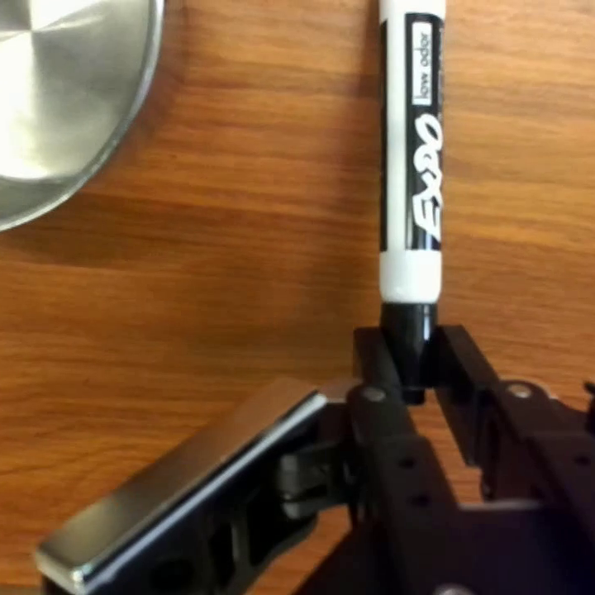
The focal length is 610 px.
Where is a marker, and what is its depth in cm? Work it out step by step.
Position in the image: (410, 228)
Edge pixels: (382, 193), (441, 193)
Apparent size = 441 - 382 = 59 px
Real size ~ 1.6 cm
Distance from the camera = focal length * real size / apparent size = 610 * 1.6 / 59 = 16.5 cm
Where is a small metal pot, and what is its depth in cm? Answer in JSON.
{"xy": [43, 71], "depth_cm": 18.5}
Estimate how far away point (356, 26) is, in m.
0.191
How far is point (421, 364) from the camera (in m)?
0.165
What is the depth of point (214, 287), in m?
0.213
